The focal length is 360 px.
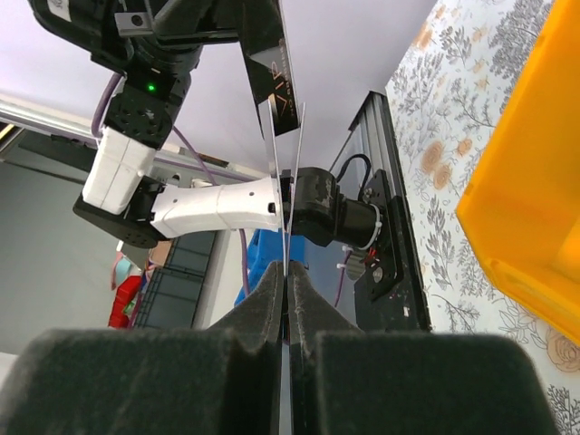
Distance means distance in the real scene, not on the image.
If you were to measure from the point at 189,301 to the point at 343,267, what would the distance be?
6.551 ft

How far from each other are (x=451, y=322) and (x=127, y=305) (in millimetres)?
2332

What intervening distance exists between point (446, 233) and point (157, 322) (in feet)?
7.265

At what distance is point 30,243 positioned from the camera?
2467mm

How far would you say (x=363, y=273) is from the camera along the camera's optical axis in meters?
0.511

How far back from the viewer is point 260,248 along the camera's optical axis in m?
0.784

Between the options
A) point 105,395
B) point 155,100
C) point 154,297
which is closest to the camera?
point 105,395

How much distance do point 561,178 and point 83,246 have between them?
9.402 feet

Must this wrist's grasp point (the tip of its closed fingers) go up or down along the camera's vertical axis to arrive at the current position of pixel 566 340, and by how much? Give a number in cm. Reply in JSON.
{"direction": "down", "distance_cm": 5.3}

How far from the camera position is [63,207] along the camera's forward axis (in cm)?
266.9

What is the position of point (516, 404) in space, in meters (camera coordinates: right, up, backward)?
(0.019, -0.015, -0.029)

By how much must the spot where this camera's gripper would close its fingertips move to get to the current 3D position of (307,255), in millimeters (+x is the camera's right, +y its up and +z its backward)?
(40, -57, -661)

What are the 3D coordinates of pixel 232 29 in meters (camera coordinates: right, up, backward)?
(-0.033, 0.107, -0.198)

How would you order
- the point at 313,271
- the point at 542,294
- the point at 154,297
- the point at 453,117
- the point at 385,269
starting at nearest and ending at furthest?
1. the point at 542,294
2. the point at 453,117
3. the point at 385,269
4. the point at 313,271
5. the point at 154,297

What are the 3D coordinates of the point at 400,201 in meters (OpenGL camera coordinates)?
(0.144, 0.026, -0.468)

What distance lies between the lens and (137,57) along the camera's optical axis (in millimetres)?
290

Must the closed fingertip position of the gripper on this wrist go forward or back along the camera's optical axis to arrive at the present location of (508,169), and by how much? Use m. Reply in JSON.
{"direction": "forward", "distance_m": 0.061}

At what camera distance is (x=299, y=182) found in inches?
17.66

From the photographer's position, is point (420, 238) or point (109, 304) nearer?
point (420, 238)

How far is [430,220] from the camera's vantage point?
1.264 feet

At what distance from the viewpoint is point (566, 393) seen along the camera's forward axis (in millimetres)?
207

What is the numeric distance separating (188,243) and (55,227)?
3.197ft

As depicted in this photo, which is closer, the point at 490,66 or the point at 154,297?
the point at 490,66

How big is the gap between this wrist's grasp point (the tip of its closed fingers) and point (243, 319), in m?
0.065

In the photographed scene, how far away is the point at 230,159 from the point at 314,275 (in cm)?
32.7

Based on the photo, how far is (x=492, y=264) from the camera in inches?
8.93

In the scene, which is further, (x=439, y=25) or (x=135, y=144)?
(x=439, y=25)
